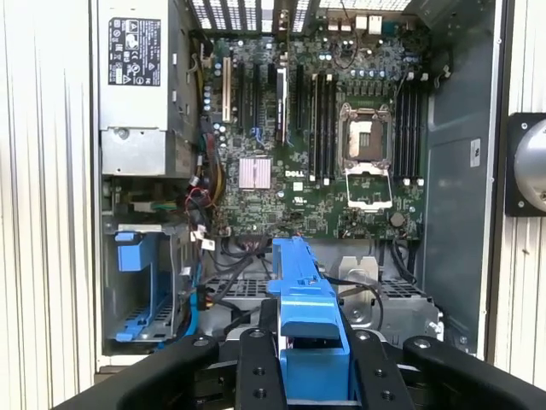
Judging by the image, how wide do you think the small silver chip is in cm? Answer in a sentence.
For the small silver chip, the width is 4 cm.

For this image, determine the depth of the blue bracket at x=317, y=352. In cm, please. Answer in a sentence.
Judging by eye, the blue bracket at x=317, y=352 is 11 cm from the camera.

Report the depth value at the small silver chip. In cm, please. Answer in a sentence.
In this image, the depth of the small silver chip is roughly 48 cm.

